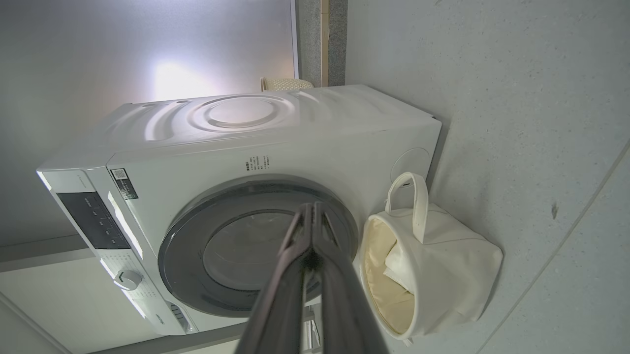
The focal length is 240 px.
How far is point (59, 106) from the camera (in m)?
1.09
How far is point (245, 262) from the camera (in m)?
0.67
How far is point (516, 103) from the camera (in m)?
0.43
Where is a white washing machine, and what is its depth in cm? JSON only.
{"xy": [180, 185], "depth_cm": 47.7}
